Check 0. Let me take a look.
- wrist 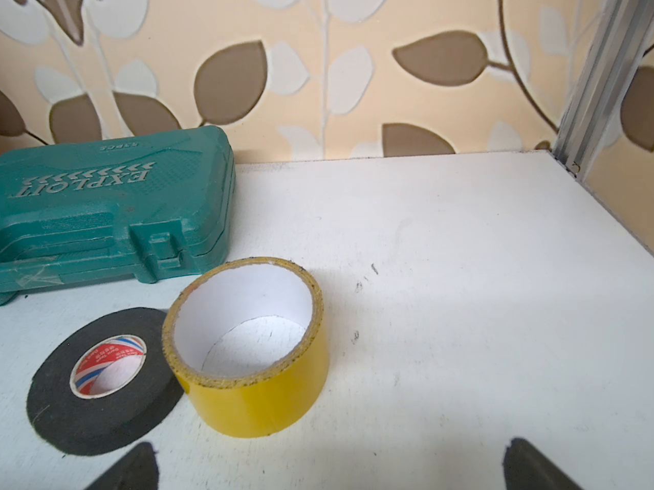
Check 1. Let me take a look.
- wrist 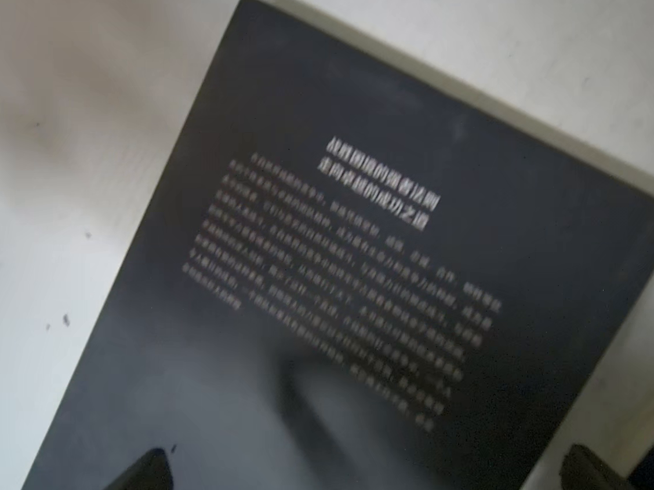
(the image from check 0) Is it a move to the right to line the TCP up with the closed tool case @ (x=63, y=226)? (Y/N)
N
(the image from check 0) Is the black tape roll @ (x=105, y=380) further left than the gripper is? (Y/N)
Y
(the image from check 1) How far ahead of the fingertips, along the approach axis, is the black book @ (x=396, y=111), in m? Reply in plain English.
Measured along the approach axis, the fingertips are short of the black book @ (x=396, y=111) by 0.062 m.
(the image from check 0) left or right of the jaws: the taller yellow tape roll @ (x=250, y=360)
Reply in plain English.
Compared with the jaws, the taller yellow tape roll @ (x=250, y=360) is off to the left.
